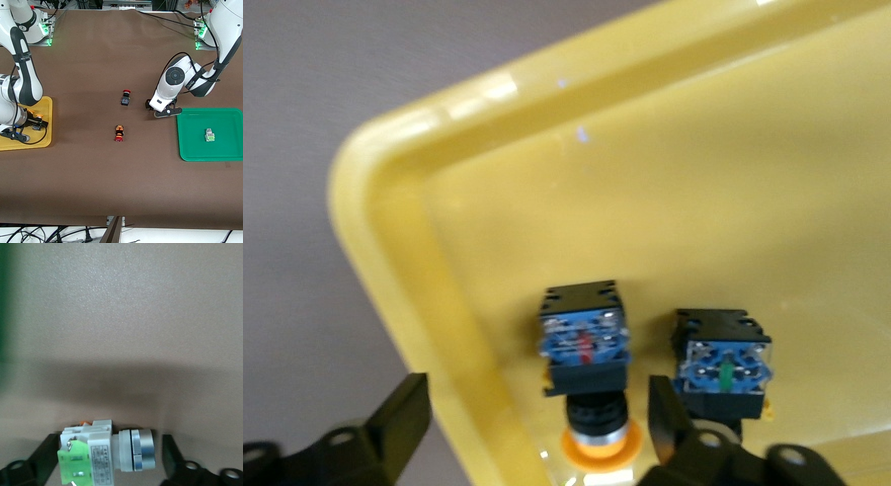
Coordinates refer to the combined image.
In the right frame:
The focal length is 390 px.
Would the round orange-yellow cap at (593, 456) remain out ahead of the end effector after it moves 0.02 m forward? no
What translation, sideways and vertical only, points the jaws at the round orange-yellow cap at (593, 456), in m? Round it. 0.02 m to the right / 0.04 m down
